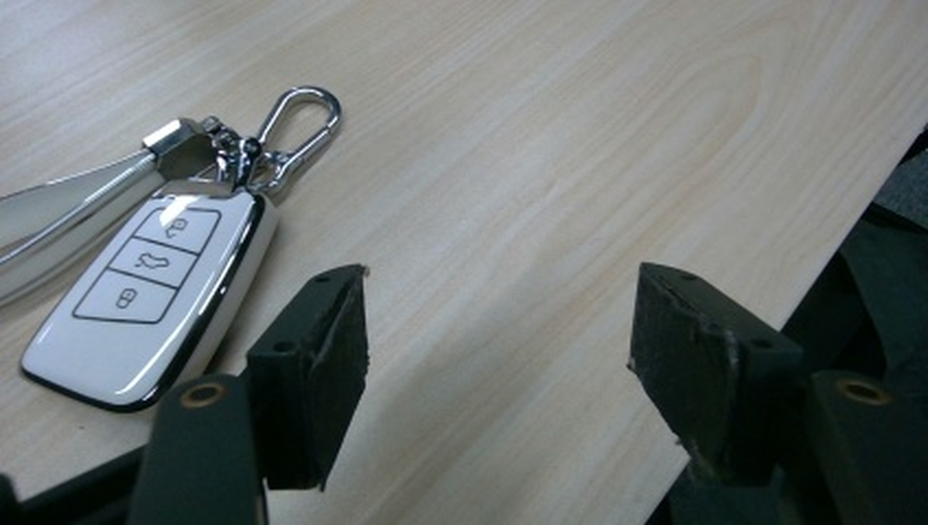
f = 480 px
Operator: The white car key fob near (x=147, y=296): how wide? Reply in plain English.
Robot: Best guess: 0.039 meters.
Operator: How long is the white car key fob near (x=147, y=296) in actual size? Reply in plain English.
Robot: Maybe 0.060 meters.
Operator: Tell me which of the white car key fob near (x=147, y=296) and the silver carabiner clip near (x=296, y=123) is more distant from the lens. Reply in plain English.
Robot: The silver carabiner clip, I'd say.
